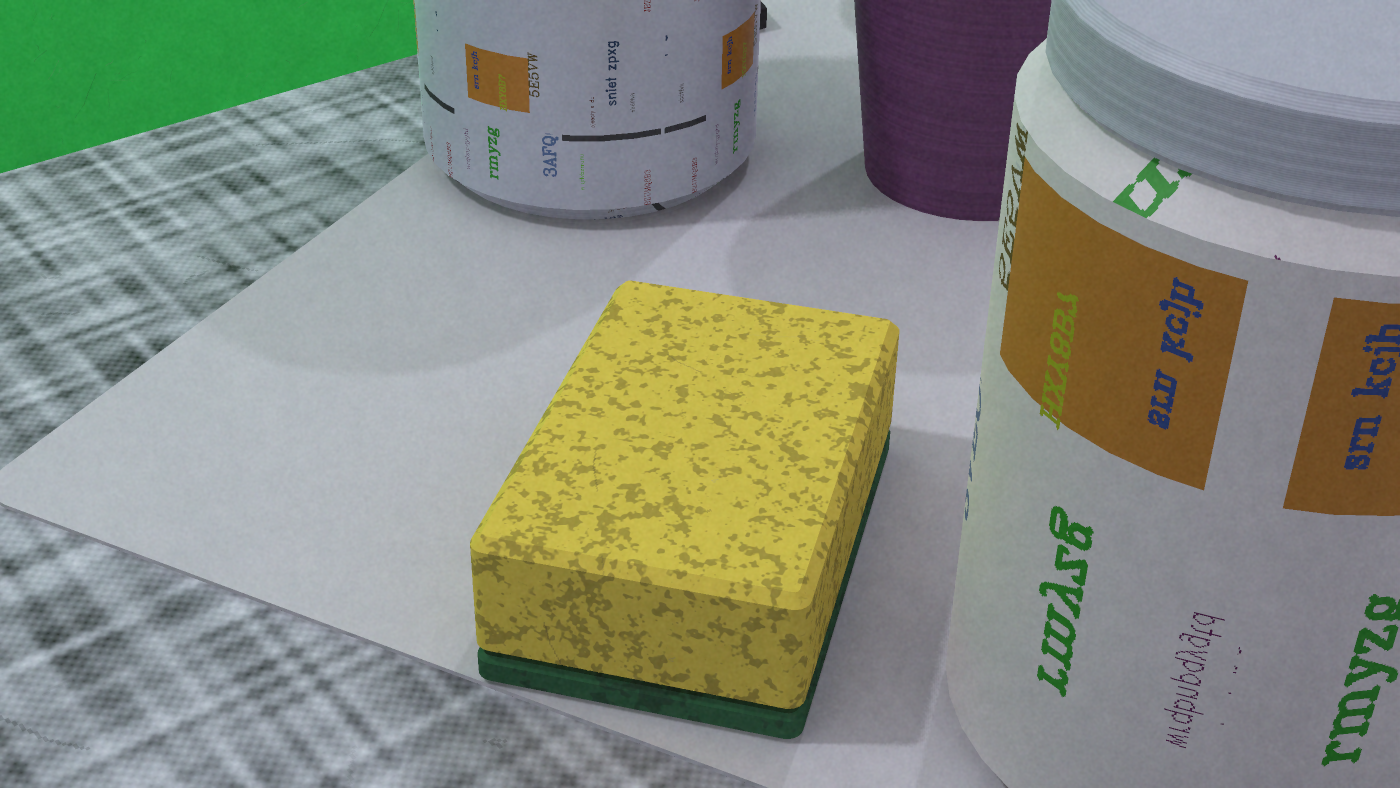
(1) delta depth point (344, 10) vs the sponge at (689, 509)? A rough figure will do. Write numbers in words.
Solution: Sixty-one centimetres
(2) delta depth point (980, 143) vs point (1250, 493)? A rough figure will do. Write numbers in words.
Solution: Twenty-one centimetres
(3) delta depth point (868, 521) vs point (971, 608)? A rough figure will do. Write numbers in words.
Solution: Seven centimetres
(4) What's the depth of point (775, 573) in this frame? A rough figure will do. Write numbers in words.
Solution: Thirty centimetres
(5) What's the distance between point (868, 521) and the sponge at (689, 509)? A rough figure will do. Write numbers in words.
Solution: Six centimetres
